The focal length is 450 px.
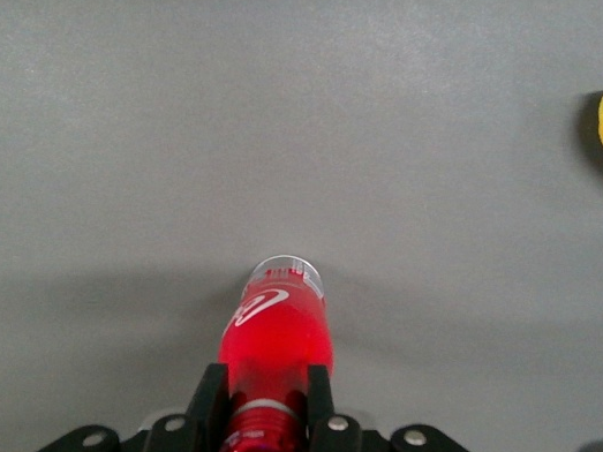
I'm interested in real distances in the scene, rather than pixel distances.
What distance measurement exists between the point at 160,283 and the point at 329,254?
0.115 m

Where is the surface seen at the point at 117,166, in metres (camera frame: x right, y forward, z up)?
(-0.120, 0.286, 0.039)

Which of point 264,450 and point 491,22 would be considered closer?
point 264,450

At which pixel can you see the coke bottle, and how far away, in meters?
(274,346), 0.158 meters

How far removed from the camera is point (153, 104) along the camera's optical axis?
0.283 meters

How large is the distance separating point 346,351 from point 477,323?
93 millimetres

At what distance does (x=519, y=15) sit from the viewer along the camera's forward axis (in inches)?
11.28

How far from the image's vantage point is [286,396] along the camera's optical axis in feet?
0.442

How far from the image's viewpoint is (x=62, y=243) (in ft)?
0.952

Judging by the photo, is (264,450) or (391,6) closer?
(264,450)

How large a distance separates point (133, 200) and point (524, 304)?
0.903 ft

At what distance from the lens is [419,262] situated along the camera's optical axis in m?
0.302

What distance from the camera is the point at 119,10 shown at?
276 millimetres

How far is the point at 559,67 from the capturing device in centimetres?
29.1

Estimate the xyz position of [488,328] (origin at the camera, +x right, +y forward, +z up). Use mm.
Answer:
(130, 310, -71)

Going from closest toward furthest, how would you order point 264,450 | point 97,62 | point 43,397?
point 264,450 < point 97,62 < point 43,397

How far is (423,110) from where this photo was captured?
29.1 cm

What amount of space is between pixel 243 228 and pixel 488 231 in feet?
0.539
